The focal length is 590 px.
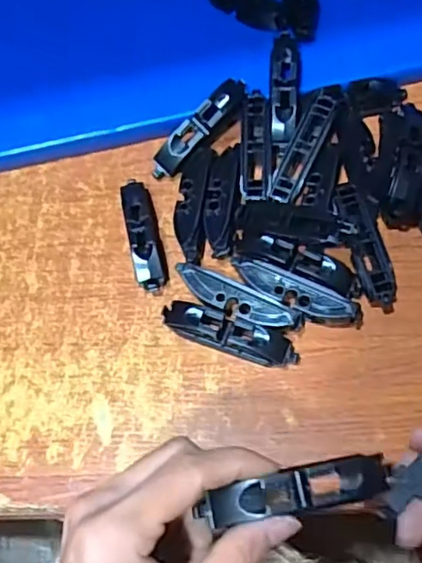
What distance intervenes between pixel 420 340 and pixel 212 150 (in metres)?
0.180

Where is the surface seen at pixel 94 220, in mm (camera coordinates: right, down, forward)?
(-76, -40, 399)

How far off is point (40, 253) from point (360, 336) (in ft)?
0.684

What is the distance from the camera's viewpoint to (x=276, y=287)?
34.8cm

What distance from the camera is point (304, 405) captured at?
13.01 inches

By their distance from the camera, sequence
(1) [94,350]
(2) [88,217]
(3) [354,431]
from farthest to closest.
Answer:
(2) [88,217], (1) [94,350], (3) [354,431]

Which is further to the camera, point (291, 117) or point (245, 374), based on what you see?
point (291, 117)

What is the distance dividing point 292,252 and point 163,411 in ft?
0.395

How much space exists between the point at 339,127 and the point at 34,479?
0.950ft

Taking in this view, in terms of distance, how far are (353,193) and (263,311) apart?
3.67 inches

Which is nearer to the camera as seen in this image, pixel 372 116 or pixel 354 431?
pixel 354 431

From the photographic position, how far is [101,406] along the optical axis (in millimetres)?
341

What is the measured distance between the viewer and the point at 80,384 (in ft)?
1.143

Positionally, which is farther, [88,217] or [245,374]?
[88,217]

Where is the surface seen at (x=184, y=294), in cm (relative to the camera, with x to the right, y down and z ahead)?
(-1.6, 0.8, 36.8)

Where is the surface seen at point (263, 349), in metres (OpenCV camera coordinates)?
(0.030, 0.039, 0.333)

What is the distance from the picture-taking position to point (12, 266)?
38.8 cm

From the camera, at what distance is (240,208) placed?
37.3 cm

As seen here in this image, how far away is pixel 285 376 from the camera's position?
1.112ft

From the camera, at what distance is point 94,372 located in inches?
13.84

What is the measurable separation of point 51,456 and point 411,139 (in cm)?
28.2

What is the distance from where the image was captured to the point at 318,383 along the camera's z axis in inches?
13.21

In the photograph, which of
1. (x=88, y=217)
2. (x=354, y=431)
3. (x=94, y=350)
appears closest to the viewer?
(x=354, y=431)
